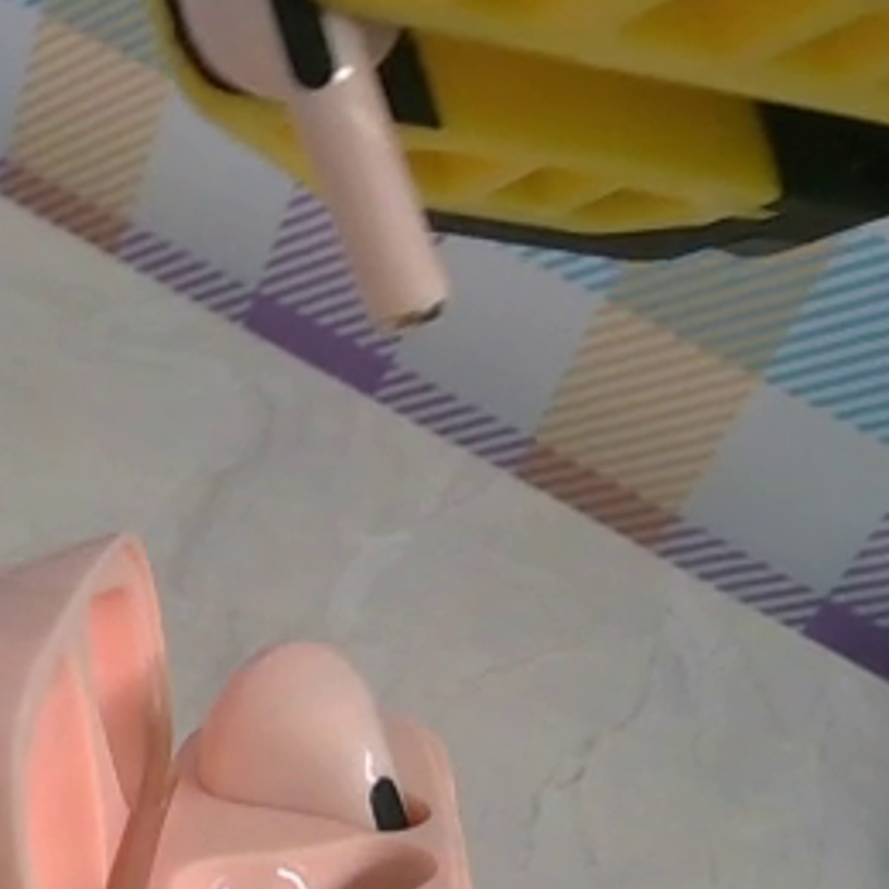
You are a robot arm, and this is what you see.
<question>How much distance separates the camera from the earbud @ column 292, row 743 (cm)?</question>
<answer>approx. 8.8 centimetres</answer>
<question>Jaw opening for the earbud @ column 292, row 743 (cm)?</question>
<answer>approx. 1.2 centimetres</answer>
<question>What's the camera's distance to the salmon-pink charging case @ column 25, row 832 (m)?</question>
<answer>approx. 0.065 metres</answer>
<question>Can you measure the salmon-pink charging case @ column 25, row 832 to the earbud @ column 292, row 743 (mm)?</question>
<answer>approx. 27 millimetres</answer>
